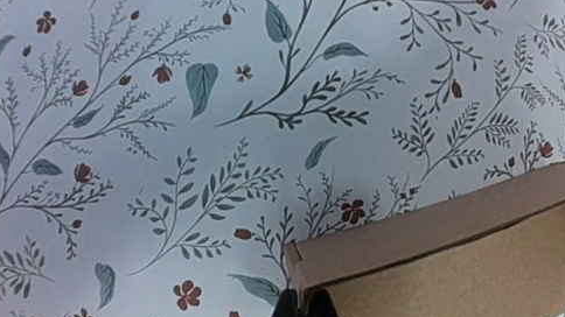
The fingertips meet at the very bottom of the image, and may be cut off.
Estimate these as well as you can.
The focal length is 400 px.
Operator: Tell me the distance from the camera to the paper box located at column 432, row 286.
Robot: ~4.5 inches
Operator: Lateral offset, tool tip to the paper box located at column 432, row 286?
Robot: right: 1.6 inches
